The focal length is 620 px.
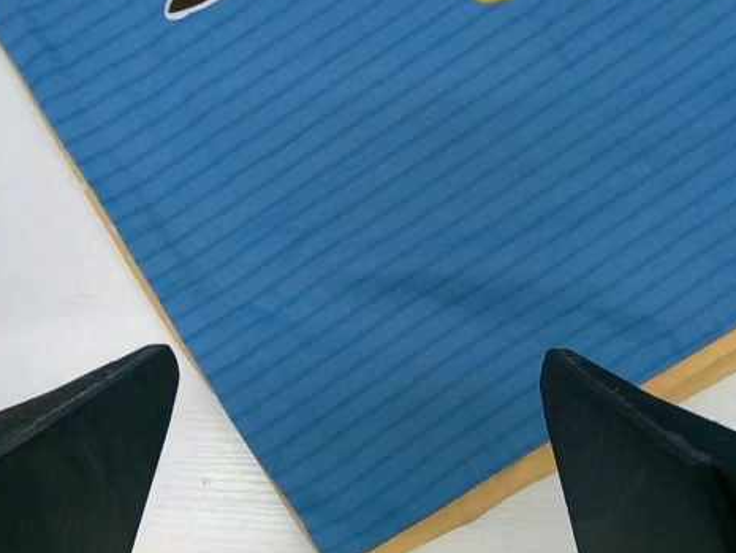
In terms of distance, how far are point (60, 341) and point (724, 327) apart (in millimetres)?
336

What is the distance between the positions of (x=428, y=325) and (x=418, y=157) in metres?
0.084

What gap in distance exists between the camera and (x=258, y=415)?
1.011 feet

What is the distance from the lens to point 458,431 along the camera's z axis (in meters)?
0.306

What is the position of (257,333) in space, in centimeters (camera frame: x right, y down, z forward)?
(-5.5, 2.9, 31.1)

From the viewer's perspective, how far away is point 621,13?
309mm

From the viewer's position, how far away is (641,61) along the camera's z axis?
0.308 meters

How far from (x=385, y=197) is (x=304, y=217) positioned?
0.042 m

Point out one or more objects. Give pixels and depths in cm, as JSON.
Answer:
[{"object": "placemat", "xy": [436, 184], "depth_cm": 31.1}]

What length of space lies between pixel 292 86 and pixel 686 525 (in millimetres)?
282

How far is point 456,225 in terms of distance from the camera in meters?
0.310

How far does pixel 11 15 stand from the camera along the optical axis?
320 mm

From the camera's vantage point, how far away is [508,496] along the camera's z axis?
1.019ft

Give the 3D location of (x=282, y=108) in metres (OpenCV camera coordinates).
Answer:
(-0.043, -0.085, 0.316)

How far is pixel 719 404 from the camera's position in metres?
0.307
